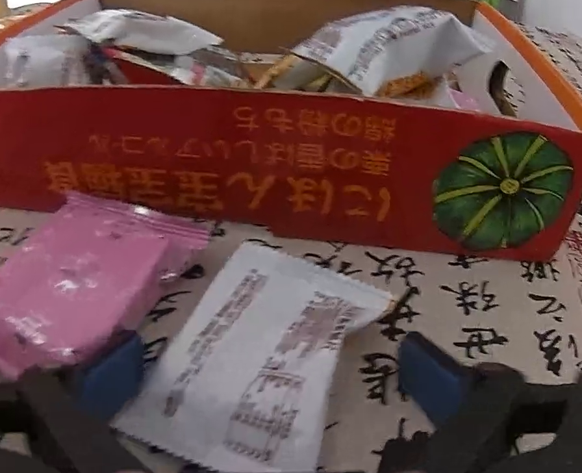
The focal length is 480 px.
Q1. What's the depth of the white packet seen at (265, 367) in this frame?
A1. 13.1 centimeters

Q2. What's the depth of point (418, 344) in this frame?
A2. 12.2 centimeters

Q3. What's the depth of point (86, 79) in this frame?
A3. 21.9 centimeters

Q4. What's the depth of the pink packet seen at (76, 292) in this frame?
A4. 15.2 centimeters

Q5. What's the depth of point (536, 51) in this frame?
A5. 22.5 centimeters

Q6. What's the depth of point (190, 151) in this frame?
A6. 18.2 centimeters

